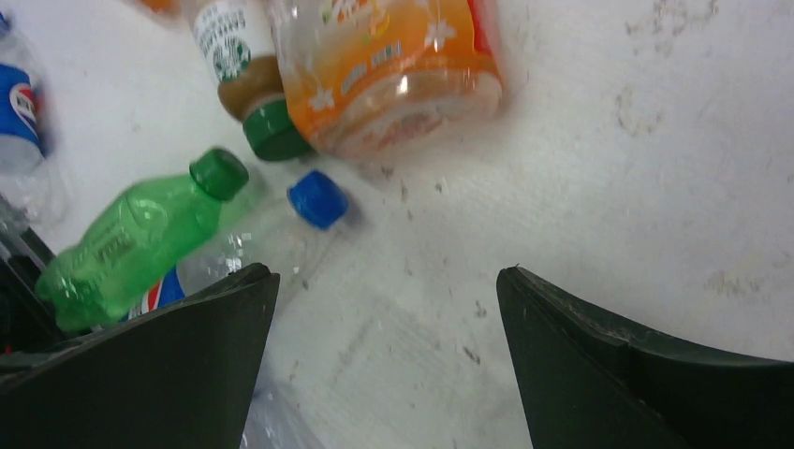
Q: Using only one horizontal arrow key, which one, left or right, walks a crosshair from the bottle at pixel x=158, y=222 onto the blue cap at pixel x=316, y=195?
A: right
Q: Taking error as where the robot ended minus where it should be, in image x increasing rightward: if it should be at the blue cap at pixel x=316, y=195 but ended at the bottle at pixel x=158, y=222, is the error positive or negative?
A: negative
